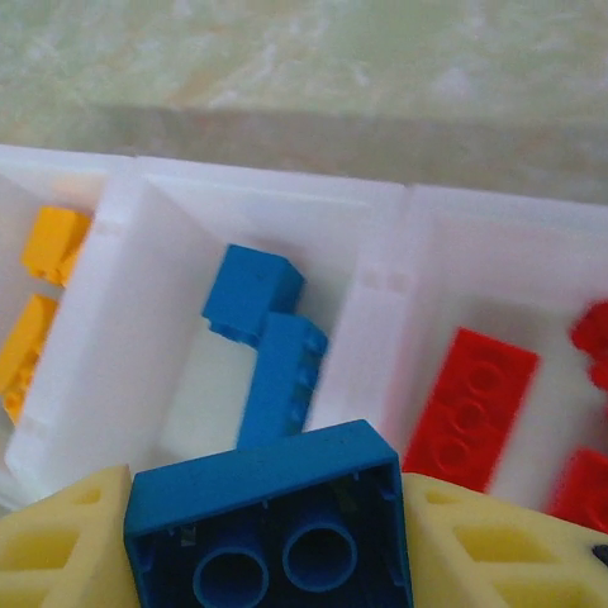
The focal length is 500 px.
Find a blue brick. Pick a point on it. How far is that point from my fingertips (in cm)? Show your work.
Where the fingertips would meet: pixel (269, 498), depth ≈ 9.3 cm
Blue brick: pixel (270, 518), depth ≈ 8.3 cm
Forward = object depth − fingertip depth = 8.3 − 9.3 = -1.0 cm
Right of the fingertips ≈ 0.0 cm
Down from the fingertips ≈ 0.0 cm
Total distance = √(forward² + right² + down²) = √((-1.0)² + 0.0² + 0.0²) = 1.0 cm
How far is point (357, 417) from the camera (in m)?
0.154
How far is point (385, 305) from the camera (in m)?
0.159
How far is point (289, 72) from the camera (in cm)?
29.8
